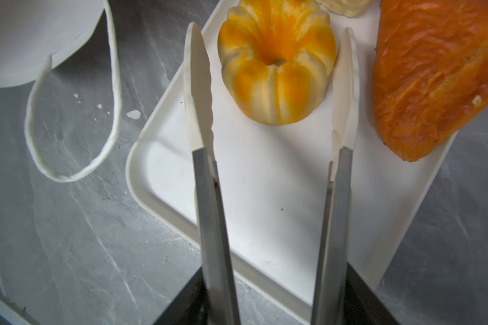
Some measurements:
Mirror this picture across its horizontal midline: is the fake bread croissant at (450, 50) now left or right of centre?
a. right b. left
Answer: a
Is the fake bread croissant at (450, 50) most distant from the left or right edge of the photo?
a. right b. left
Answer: b
